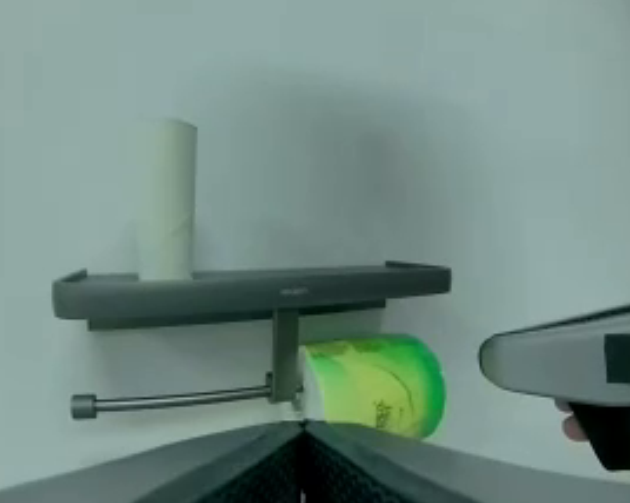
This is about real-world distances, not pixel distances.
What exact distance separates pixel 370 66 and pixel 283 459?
0.38 m

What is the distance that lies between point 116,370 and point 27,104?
23.3cm

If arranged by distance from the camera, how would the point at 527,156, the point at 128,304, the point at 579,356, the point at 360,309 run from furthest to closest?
the point at 527,156 > the point at 360,309 > the point at 128,304 > the point at 579,356

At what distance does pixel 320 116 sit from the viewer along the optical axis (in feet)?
1.09

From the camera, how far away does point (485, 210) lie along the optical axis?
16.85 inches

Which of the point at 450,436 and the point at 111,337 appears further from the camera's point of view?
the point at 450,436

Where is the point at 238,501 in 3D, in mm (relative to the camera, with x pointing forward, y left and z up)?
(72, 18, -59)

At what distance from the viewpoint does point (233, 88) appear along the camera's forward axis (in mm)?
298

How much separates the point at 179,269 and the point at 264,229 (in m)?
0.11

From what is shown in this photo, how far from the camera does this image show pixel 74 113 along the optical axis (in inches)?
9.59

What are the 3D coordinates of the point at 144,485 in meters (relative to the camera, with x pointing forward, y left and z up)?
(0.064, 0.036, -0.050)

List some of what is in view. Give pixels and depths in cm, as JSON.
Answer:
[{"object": "rod", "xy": [177, 400], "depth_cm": 21.9}]

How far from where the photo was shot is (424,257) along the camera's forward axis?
1.275 ft

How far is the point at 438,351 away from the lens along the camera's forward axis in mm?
400

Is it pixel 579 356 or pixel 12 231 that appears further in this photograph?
pixel 12 231

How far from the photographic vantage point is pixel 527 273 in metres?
0.47

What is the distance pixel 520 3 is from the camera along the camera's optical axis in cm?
47.8

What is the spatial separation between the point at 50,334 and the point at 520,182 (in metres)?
0.57
